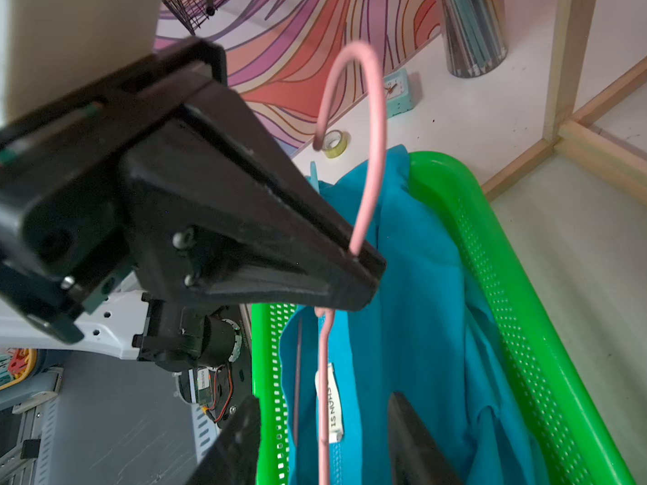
To line the hand up with the green basket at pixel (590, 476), how far left or right, and how far up or down? Right 0.162 m, down 0.125 m
How far must the jaws travel forward to reach the level of the green basket? 0.049 m
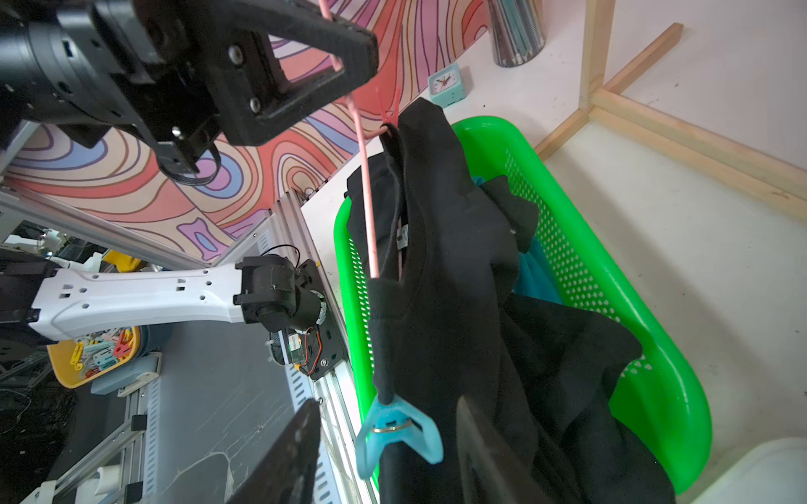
To line the hand up with the light blue clothespin at pixel (391, 421), how far left or right, and how far up or down? Left 0.005 m, down 0.028 m
How far must the jaws travel forward to reach the level of the light blue clothespin at pixel (391, 421)? 0.017 m
